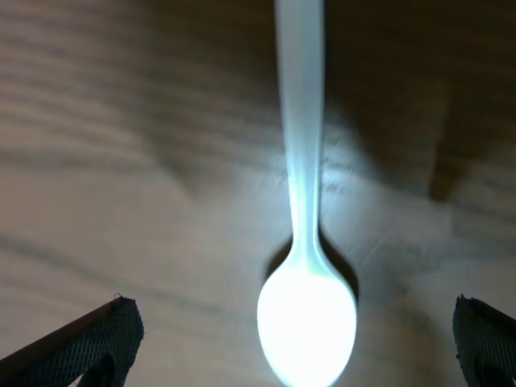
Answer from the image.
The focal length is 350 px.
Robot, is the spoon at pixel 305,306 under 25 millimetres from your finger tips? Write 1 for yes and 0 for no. 0
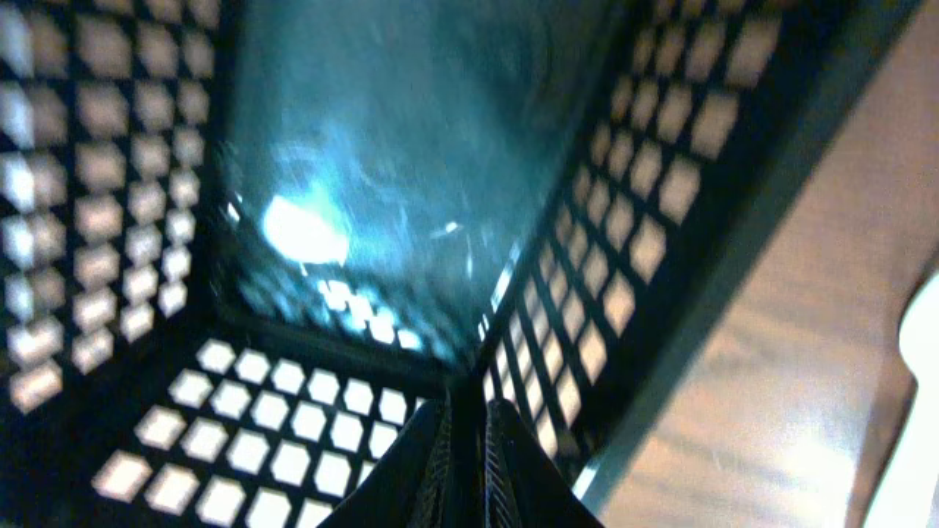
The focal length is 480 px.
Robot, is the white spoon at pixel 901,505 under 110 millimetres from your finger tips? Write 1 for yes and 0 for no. 0
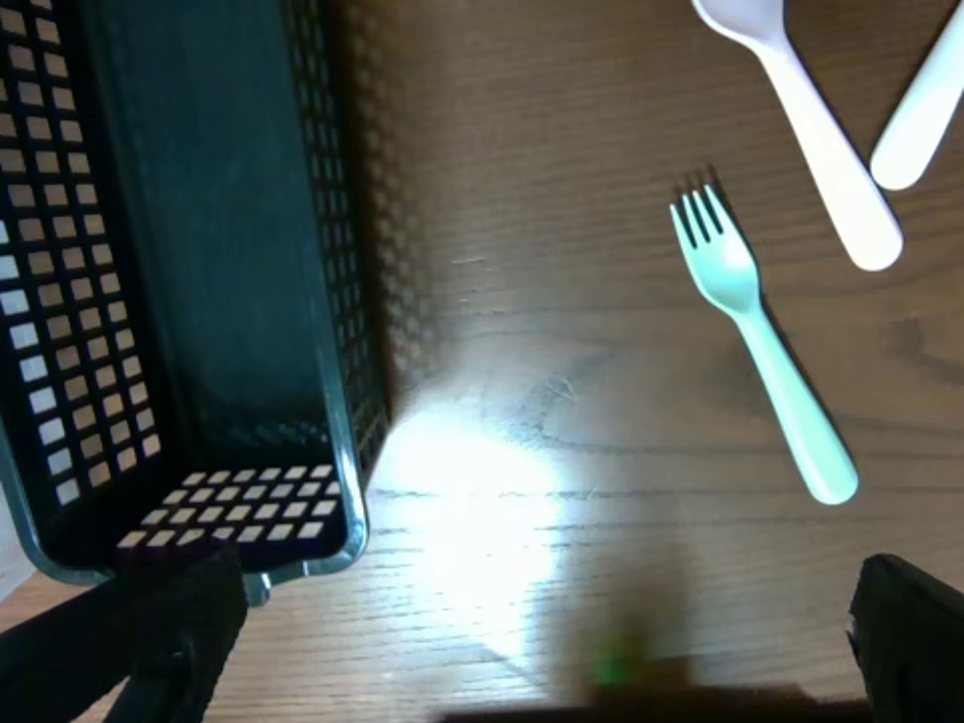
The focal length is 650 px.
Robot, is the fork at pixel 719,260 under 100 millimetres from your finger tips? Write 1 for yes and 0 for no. 0
